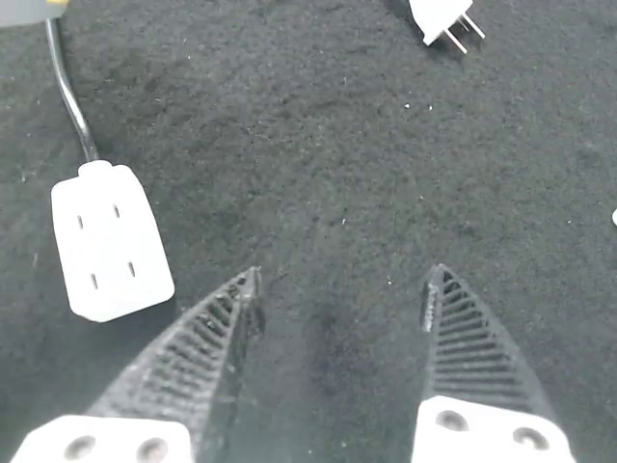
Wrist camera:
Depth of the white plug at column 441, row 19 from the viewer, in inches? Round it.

8

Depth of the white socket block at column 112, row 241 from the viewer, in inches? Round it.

6

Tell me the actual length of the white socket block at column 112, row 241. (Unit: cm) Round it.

5

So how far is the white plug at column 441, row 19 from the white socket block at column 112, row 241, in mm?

162

